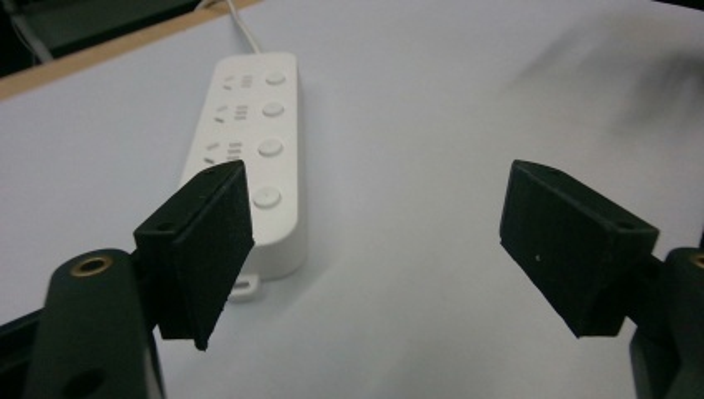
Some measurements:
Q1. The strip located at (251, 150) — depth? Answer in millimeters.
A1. 226 mm, roughly.

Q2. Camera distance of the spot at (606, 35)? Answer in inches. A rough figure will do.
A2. Depth: 15 in.

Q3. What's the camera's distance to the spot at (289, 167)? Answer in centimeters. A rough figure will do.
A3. It's about 21 cm away.

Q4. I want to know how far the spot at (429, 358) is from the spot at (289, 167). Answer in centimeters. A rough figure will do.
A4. I'd say 13 cm.

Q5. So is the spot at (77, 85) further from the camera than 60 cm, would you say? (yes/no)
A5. No.

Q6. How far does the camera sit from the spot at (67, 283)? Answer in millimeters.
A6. Looks like 64 mm.

